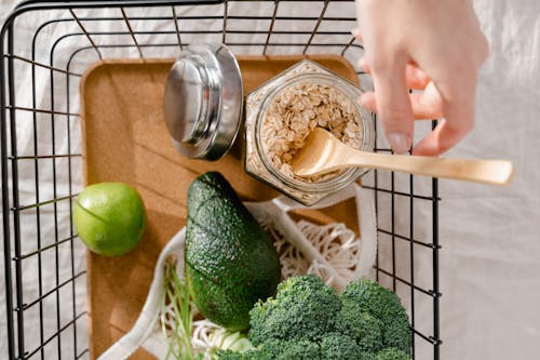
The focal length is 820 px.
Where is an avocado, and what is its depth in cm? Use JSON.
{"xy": [226, 254], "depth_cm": 58.3}
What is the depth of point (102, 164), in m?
0.645
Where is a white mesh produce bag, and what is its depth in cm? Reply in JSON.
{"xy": [294, 260], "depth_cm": 64.0}
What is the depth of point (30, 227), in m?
0.658
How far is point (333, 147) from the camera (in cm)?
55.5
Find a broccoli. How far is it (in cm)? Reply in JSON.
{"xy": [326, 324], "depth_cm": 54.0}
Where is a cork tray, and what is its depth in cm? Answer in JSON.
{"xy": [157, 175], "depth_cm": 64.9}
